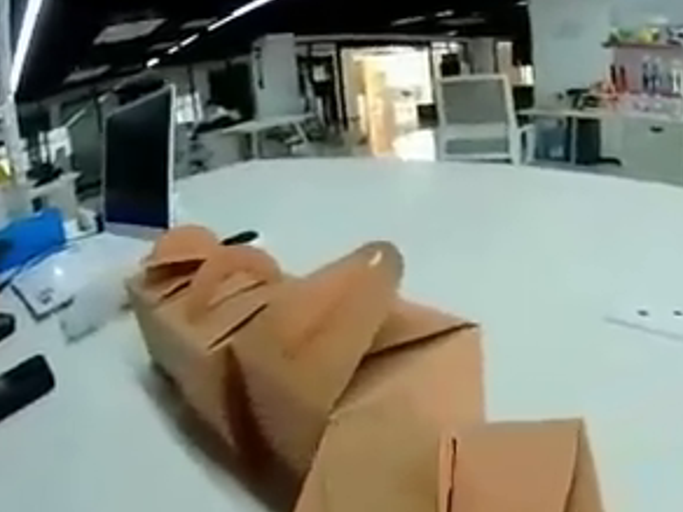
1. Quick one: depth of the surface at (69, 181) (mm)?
4957 millimetres
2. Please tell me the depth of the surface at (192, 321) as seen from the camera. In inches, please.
11.5 inches
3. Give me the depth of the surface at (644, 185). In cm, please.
81.7 centimetres
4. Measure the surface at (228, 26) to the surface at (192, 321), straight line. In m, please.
6.232 metres
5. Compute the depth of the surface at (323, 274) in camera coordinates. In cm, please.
25.8 centimetres
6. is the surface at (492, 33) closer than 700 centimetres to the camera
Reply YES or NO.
YES
